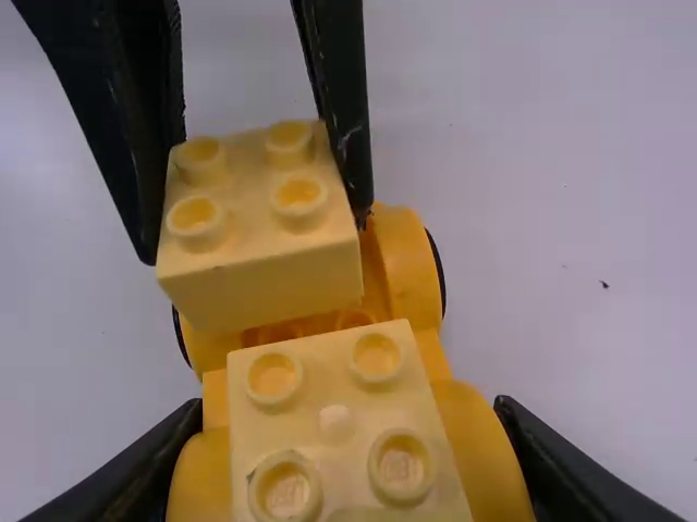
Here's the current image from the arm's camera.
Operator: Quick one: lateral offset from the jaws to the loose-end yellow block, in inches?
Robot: 0.6in to the left
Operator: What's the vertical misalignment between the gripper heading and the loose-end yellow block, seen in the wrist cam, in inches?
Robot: 1.9in up
